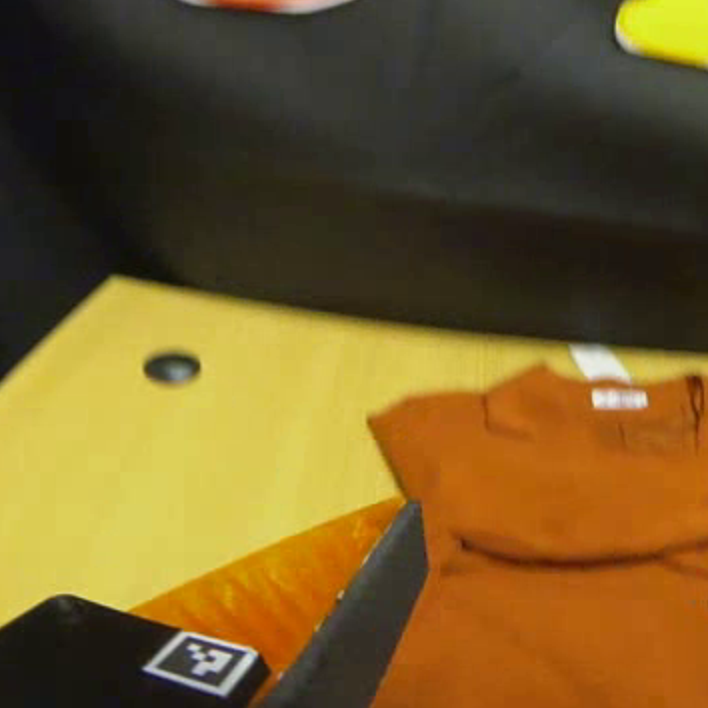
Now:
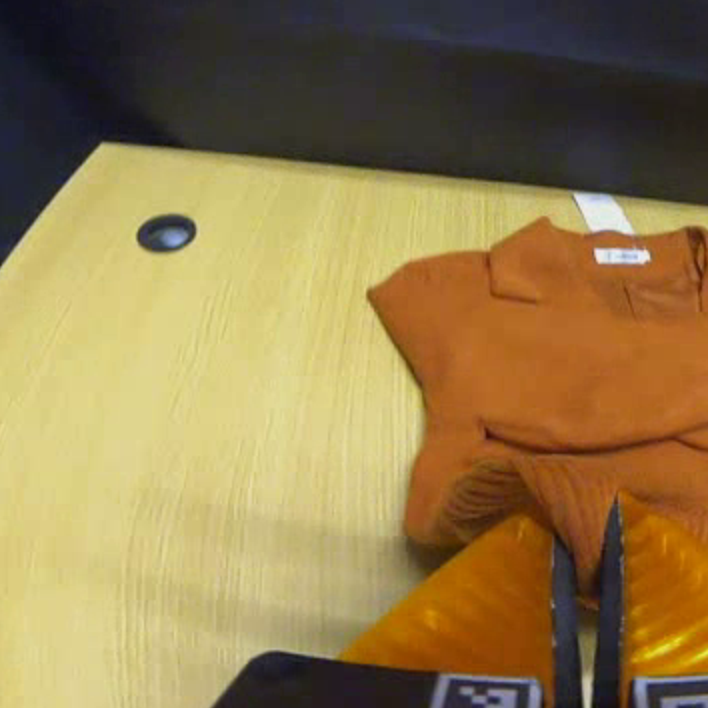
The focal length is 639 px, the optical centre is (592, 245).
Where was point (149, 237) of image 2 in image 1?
[154, 369]
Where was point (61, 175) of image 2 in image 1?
[71, 301]
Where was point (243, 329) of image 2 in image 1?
[238, 461]
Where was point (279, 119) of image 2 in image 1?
[284, 265]
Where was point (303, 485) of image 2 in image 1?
hidden
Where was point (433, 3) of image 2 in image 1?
[429, 156]
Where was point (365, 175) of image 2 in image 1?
[366, 324]
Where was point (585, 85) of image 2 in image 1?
[577, 236]
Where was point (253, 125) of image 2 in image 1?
[259, 269]
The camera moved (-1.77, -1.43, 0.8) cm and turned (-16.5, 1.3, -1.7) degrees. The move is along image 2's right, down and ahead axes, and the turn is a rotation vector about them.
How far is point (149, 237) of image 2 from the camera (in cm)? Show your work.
Same point in image 1: (154, 369)
Lens distortion: too large to triangulate
Depth by eye ≈ 44.3 cm
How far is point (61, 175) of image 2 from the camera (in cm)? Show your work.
Same point in image 1: (71, 301)
Lens distortion: too large to triangulate
Depth by eye ≈ 51.5 cm
